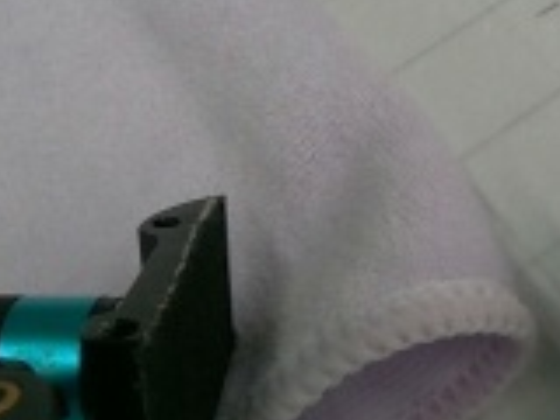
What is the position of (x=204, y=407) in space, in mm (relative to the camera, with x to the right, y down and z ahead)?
(-8, 22, 86)

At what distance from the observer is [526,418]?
9.0 centimetres

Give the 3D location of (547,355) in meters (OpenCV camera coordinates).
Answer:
(0.034, 0.018, 0.093)

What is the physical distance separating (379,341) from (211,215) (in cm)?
2.5

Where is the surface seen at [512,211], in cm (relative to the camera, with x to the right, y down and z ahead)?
(3.6, 0.0, 11.5)

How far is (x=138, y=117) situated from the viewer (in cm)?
13.7

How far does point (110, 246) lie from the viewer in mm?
125

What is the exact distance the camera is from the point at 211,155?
0.126 meters

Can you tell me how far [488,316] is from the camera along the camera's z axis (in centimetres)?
8.7

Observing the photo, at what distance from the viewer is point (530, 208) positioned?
0.387 ft

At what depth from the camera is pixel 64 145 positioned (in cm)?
14.0

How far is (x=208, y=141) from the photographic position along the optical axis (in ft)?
0.420

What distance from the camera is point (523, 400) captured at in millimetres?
91
